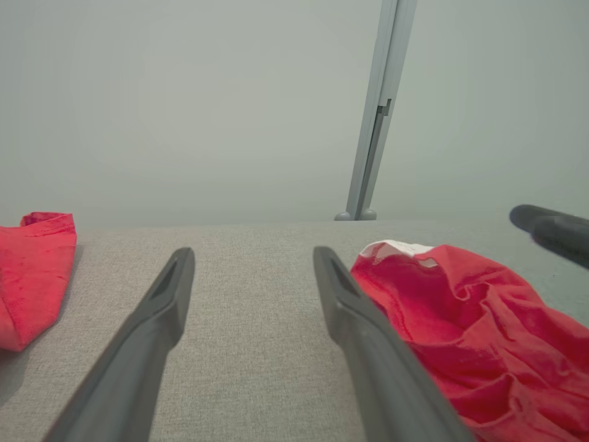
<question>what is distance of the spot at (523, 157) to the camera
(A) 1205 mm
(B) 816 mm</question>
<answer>B</answer>
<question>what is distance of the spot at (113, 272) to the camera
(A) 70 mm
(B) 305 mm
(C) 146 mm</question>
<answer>B</answer>
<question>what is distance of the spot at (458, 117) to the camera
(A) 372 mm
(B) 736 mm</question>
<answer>B</answer>
